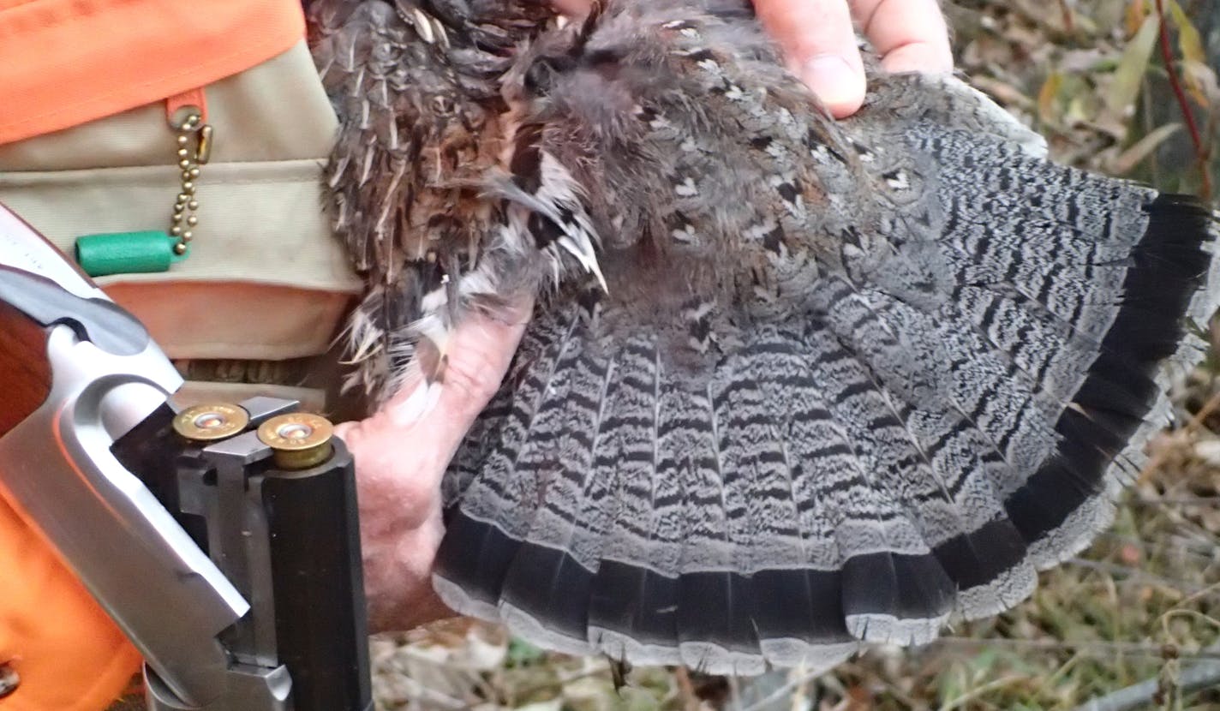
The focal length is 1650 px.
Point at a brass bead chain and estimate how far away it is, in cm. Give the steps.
Location: (189, 176)
Edges: (181, 253), (196, 110)
Span in pixels = √((196 − 181)² + (253 − 110)²) = 144 px
True span ≈ 4.6 cm
Depth = focal length × true span / span in pixels = 1650 × 4.6 / 144 = 52.7 cm
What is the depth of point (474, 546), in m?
0.565
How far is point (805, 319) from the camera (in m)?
0.579
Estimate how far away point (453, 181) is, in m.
0.567
